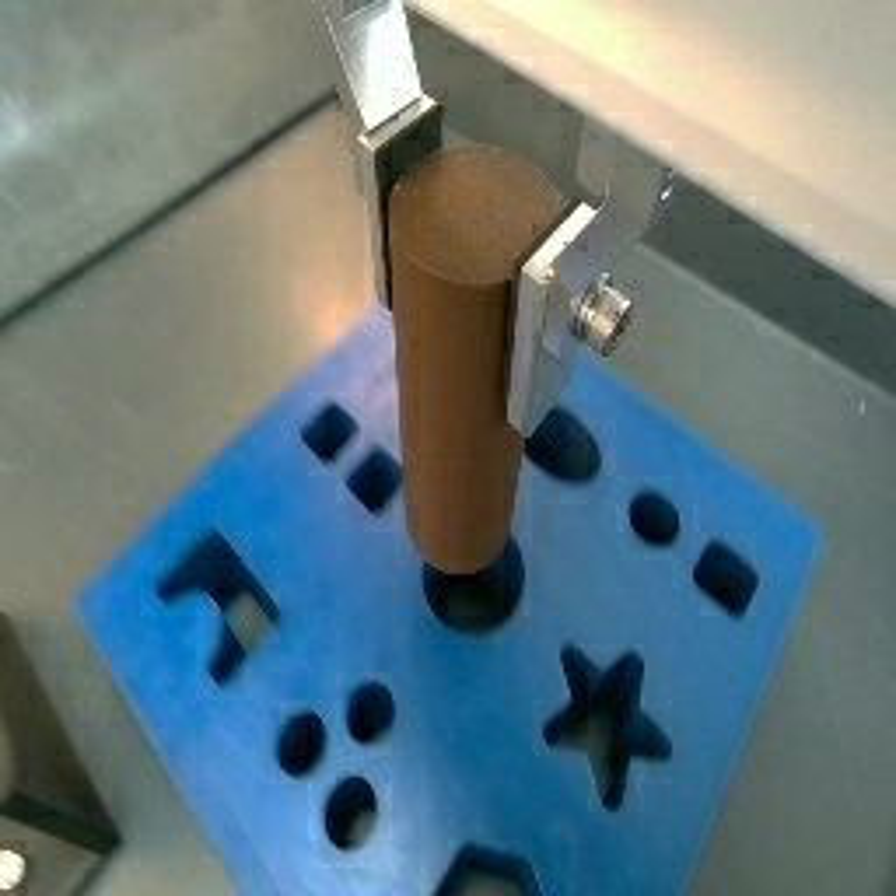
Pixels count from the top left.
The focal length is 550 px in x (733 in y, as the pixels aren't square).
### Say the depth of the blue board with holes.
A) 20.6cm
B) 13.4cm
A

